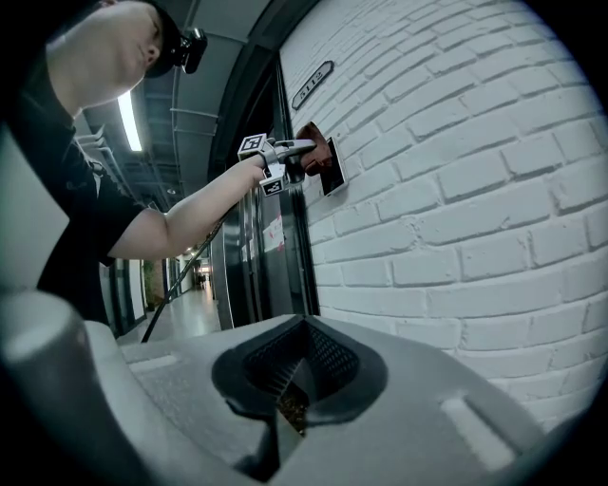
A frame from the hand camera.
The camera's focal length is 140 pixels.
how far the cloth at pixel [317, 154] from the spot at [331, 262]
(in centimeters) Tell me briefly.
Just about 28.5 cm.

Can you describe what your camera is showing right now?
A person in a dark short-sleeved top and a cap with a device mounted on it is reaching toward a dark panel on a white brick wall, with marker cubes around their wrist. A corridor with a bright ceiling light stretches away behind them, and a pale gripper-like part with a black insert fills the bottom of the view.

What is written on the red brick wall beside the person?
The brick wall is white, not red, and the lettering on its small sign isn't clear enough for me to read.

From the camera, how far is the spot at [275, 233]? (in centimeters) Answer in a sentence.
That's 109.8 cm.

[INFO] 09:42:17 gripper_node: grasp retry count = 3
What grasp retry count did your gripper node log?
The logged grasp retry count is 3.

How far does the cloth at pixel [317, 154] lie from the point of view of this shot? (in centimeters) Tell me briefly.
Maybe 32.4 cm.

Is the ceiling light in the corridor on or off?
The long ceiling light is on.

